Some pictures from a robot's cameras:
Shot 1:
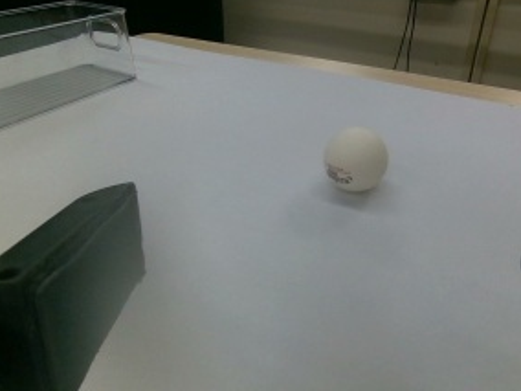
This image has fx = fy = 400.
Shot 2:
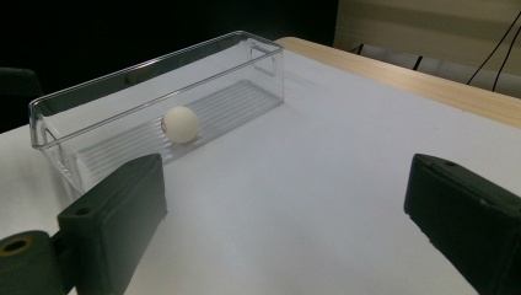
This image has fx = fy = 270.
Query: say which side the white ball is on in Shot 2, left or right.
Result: Left.
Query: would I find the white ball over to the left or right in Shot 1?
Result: Right.
